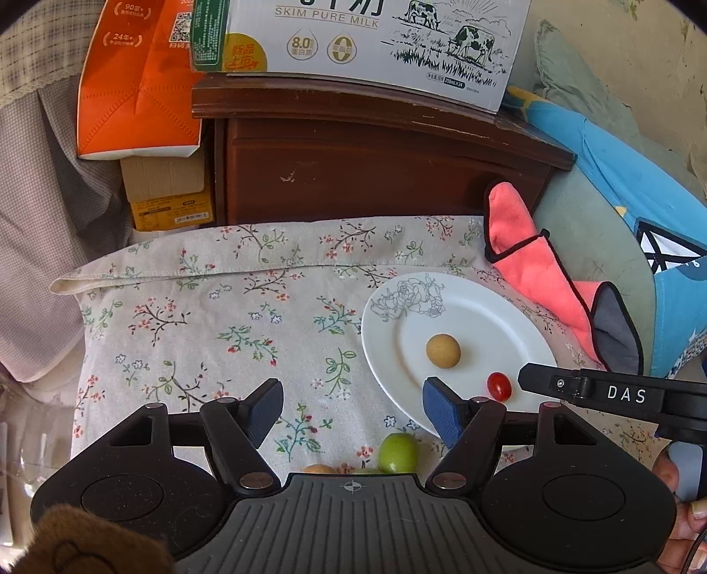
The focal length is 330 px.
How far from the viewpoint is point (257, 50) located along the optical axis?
0.786 feet

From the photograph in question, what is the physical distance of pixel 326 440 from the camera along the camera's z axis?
0.214 metres

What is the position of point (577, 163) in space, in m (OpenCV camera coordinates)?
(0.331, -0.210, 0.374)

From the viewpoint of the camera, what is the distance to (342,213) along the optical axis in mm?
360

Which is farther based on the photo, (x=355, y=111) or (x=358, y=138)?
(x=358, y=138)

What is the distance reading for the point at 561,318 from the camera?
36.3cm

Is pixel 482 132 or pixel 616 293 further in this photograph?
pixel 616 293

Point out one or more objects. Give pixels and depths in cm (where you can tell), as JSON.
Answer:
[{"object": "orange box", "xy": [133, 87], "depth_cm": 25.5}, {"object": "pink mitt-like cloth", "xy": [530, 265], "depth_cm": 39.5}, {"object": "dark wooden cabinet", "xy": [375, 167], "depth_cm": 32.9}, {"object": "round brown fruit", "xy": [443, 349], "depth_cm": 27.0}, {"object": "red cherry tomato", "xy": [500, 386], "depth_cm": 24.9}, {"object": "orange-brown fruit", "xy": [317, 468]}]

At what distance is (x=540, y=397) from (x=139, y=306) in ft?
1.234

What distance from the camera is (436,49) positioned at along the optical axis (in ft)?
0.918

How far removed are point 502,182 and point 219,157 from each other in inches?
13.17

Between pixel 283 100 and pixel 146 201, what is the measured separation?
290 millimetres

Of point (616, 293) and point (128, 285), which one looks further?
point (616, 293)

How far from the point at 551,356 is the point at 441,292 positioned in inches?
5.46

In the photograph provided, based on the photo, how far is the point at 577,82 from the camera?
19.35 inches

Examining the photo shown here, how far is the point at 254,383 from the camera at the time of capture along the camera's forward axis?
0.235 meters

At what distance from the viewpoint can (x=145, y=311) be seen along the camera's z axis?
0.836 feet

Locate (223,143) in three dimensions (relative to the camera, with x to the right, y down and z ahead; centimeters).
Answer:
(-12.4, -15.4, 27.0)
